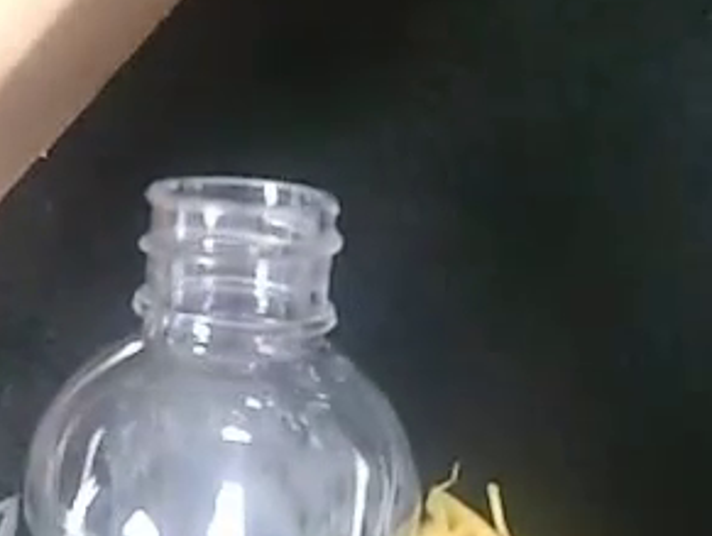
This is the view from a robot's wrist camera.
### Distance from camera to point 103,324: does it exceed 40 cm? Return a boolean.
False

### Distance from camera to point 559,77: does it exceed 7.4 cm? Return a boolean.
True

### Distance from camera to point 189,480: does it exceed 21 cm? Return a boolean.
False

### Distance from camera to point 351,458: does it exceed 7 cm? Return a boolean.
True

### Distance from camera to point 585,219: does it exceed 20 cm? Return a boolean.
False

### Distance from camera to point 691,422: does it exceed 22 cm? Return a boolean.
False

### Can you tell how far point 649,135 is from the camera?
Close to 17.2 cm.

